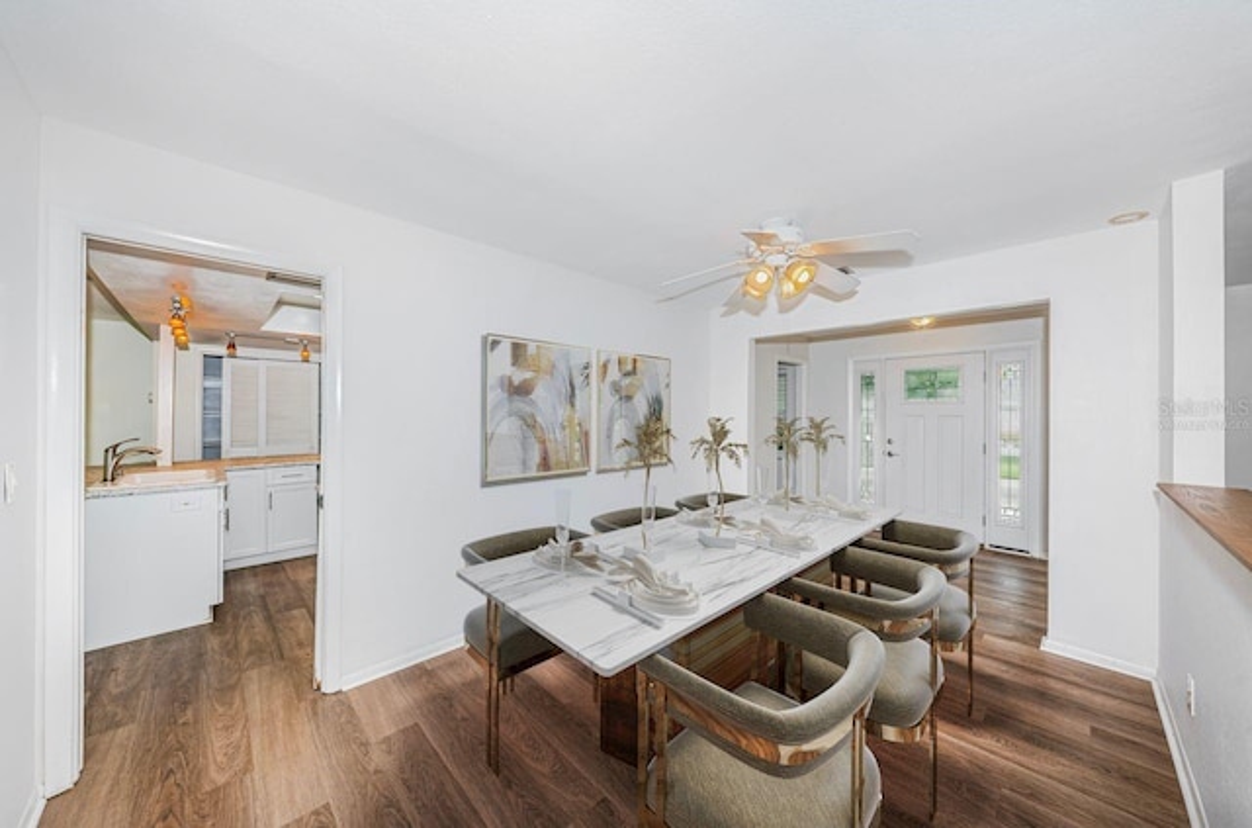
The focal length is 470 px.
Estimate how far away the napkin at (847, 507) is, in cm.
276.2
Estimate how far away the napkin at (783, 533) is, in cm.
214.8
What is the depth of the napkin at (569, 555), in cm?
195.3
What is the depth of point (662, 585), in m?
1.55
